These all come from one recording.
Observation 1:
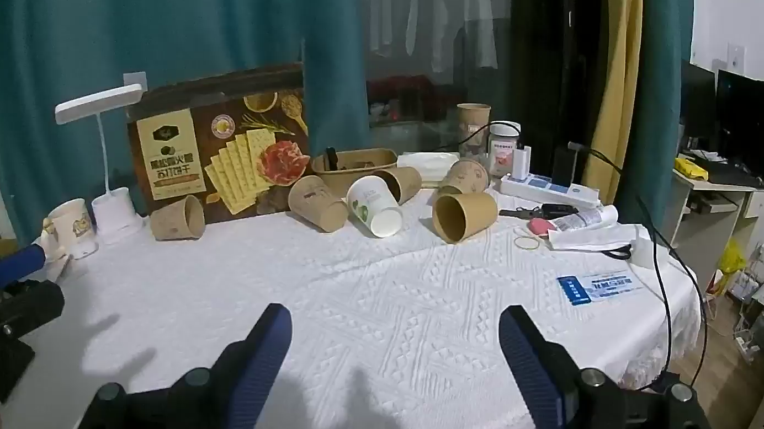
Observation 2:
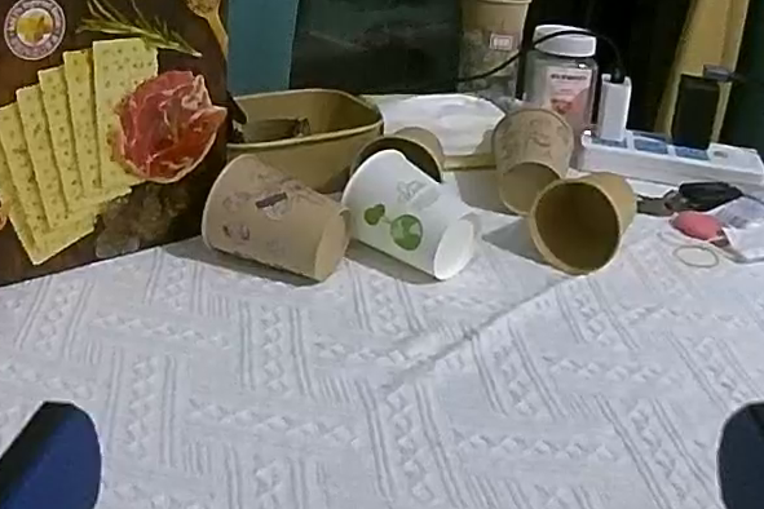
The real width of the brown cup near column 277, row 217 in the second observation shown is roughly 63 millimeters.
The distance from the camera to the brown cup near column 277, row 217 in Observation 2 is 527 millimeters.
